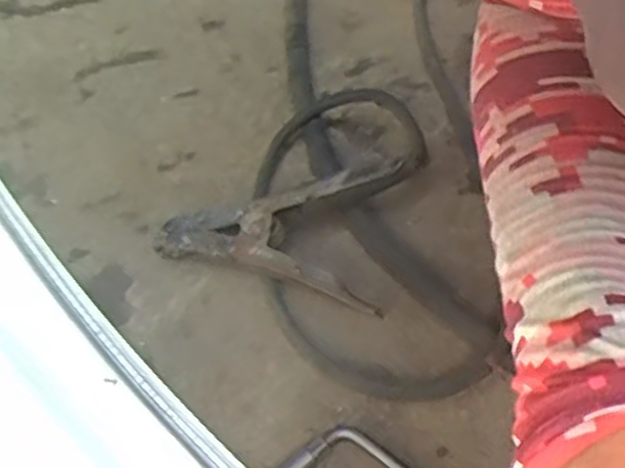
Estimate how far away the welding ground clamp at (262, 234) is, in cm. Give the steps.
Endpoints: (156, 249), (408, 161)
Physical size ~ 18.2 cm
Apparent size = sqrt((408 - 156)**2 + (249 - 161)**2) = 267 px
Focal length ~ 790 px
Depth = focal length * physical size / apparent size = 790 * 18.2 / 267 = 53.9 cm
